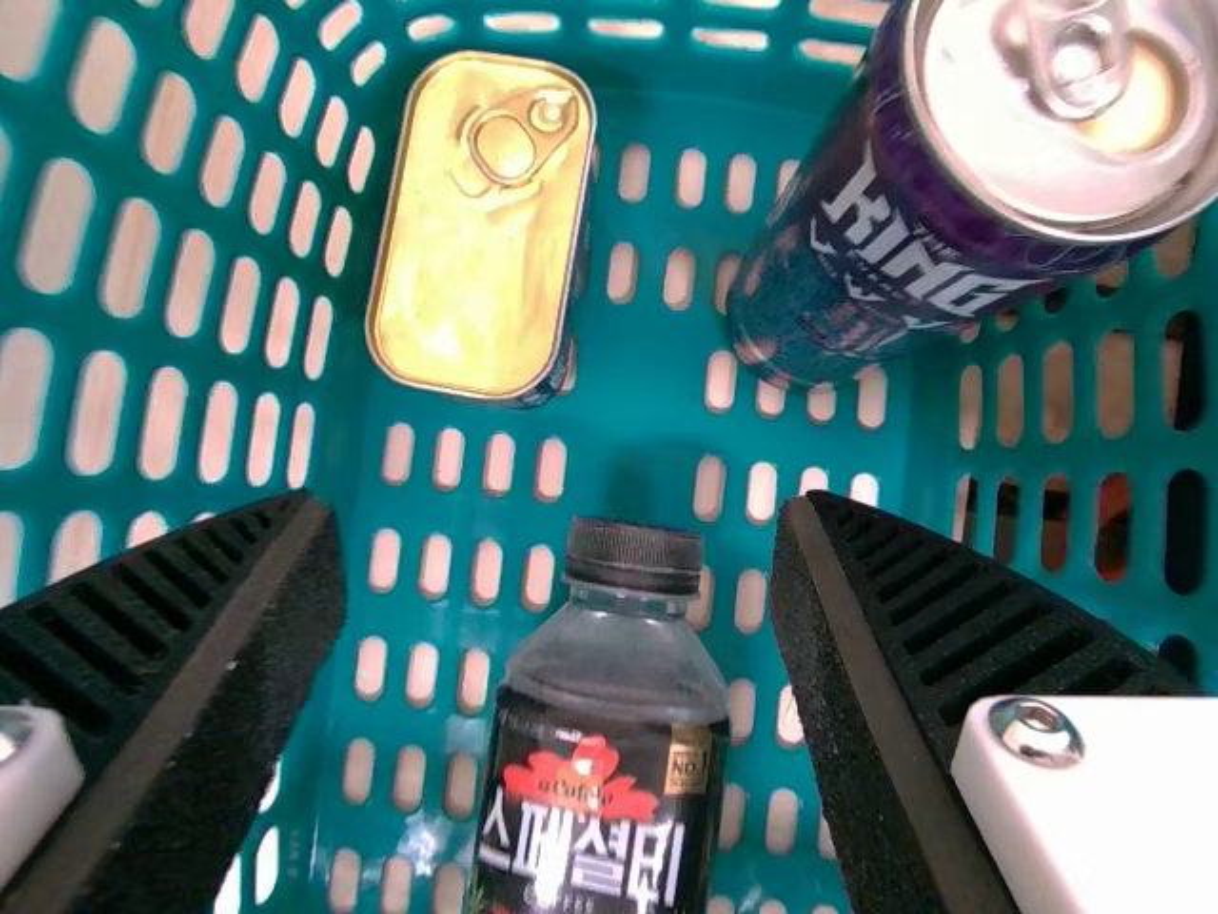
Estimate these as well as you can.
**Question:** check: width of the gold-lidded tin < 10 cm?
**Answer:** yes

**Question:** camera to the bottle located at <602, 794> distance pls
Reply in plain English.
**Answer:** Along the camera's viewing axis, the bottle located at <602, 794> is 18.3 cm out.

**Question:** Check the length of the gold-lidded tin. Reply in plain English.
**Answer:** Based on the photo, the length of the gold-lidded tin is estimated at 10.1 cm.

